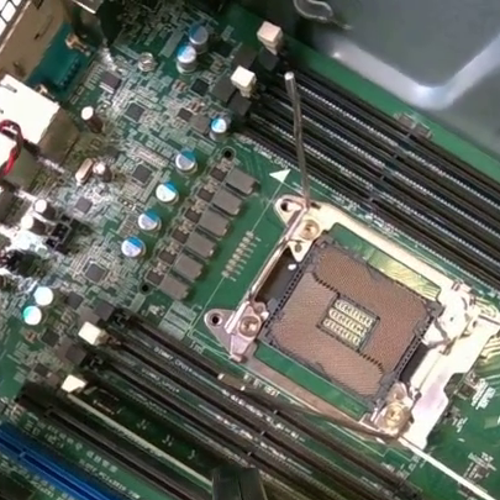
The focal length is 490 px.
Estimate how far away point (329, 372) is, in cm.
20.2
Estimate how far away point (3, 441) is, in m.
0.197
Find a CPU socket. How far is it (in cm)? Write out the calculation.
Pixel: (347, 324)
Edge pixels: (260, 273), (446, 383)
Apparent span = sqrt((446 - 260)**2 + (383 - 273)**2) = 216 px
Physical span ~ 8.6 cm
Depth = focal length * physical span / apparent span = 490 * 8.6 / 216 = 19.5 cm
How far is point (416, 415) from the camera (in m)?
0.193
